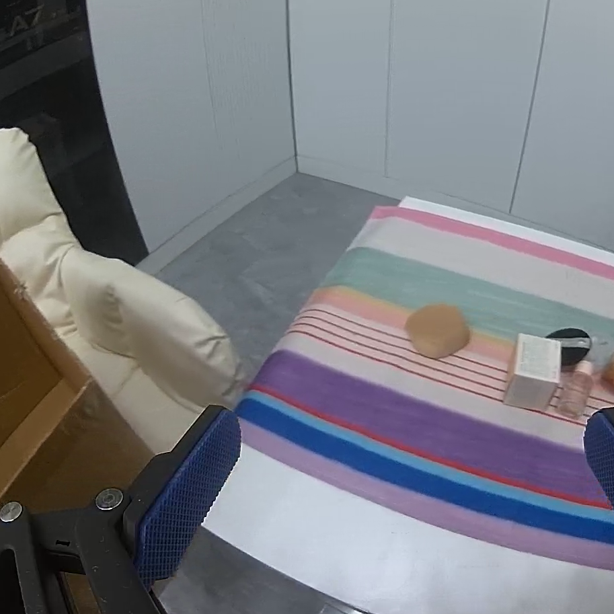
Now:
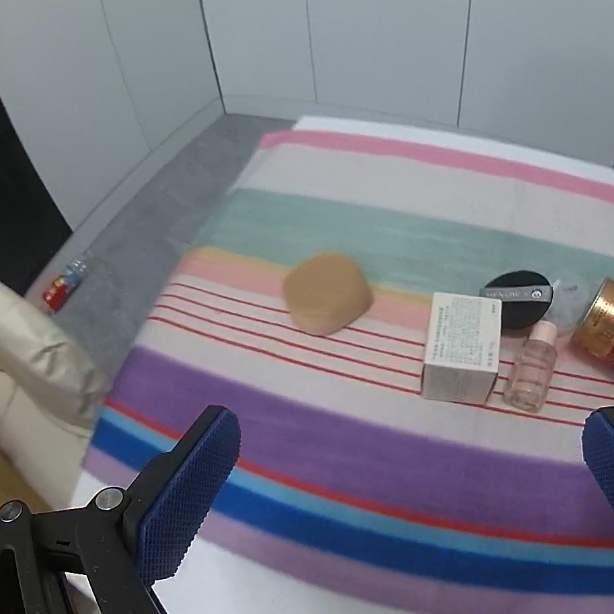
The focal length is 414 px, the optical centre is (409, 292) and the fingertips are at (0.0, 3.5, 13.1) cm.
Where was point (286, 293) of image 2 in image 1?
[409, 327]
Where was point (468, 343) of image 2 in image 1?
[541, 364]
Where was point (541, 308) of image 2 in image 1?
[584, 352]
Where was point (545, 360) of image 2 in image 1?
[584, 387]
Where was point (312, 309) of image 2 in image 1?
[430, 339]
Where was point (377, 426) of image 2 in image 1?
[475, 419]
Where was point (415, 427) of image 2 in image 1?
[500, 422]
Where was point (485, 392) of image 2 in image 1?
[545, 404]
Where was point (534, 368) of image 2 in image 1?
[577, 392]
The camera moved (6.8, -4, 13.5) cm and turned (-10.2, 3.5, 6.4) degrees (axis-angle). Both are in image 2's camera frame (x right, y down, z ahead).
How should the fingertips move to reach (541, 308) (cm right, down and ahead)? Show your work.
In image 1: (584, 352)
Lens distortion: too large to triangulate
Depth ≈ 27.9 cm
Right of the camera ≈ 9.2 cm
Down from the camera ≈ 1.1 cm
Offset = (right, down, depth) − fingertips = (9.2, 1.1, 27.9) − (0.0, 3.5, 13.1) = (9.2, -2.4, 14.8) cm
If I closed now, would that point be between the fingertips? no
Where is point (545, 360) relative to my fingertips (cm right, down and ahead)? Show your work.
In image 1: (584, 387)
Lens distortion: too large to triangulate
Depth ≈ 26.1 cm
Right of the camera ≈ 9.0 cm
Down from the camera ≈ 4.5 cm
Offset = (right, down, depth) − fingertips = (9.0, 4.5, 26.1) − (0.0, 3.5, 13.1) = (9.0, 1.0, 13.0) cm
If I closed now, would that point be between the fingertips? no
